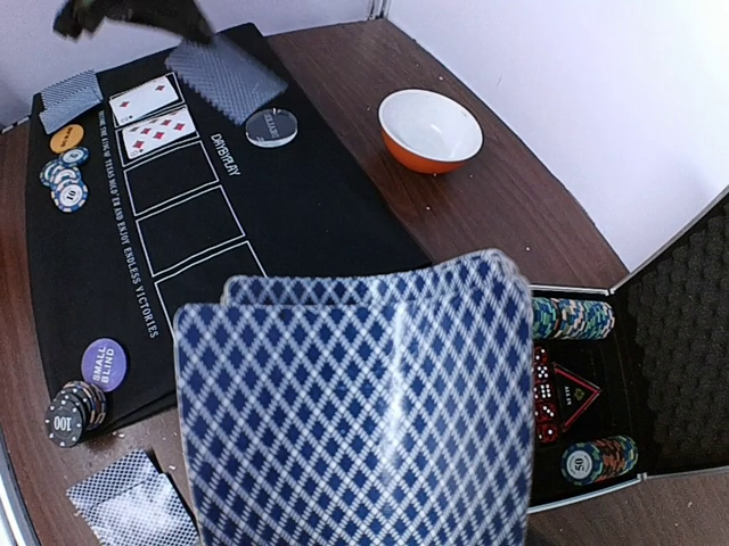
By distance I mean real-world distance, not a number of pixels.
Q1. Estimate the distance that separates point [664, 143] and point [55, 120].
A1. 0.751 metres

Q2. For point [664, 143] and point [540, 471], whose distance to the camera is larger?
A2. Point [664, 143]

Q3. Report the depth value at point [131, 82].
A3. 0.422 metres

